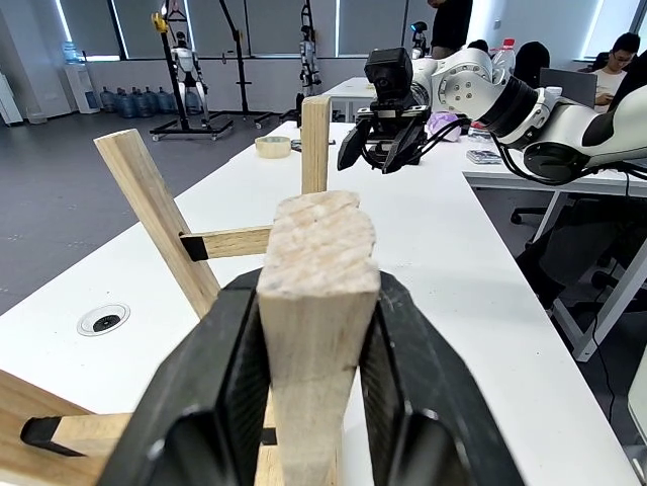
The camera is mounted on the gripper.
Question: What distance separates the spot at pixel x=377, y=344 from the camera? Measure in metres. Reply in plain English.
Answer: The range from the camera to the spot at pixel x=377, y=344 is 0.066 metres.

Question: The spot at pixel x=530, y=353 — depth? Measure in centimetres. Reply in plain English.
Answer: The distance from the camera to the spot at pixel x=530, y=353 is 35.0 centimetres.

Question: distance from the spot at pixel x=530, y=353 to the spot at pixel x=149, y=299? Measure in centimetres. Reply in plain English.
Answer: The distance separating the spot at pixel x=530, y=353 and the spot at pixel x=149, y=299 is roughly 48.9 centimetres.

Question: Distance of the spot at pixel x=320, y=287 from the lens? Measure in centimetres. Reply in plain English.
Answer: The depth of the spot at pixel x=320, y=287 is 6.4 centimetres.

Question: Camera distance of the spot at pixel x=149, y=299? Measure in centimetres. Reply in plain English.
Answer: Seen from the camera, the spot at pixel x=149, y=299 lies at a depth of 42.9 centimetres.

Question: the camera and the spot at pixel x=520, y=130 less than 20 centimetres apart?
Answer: No.

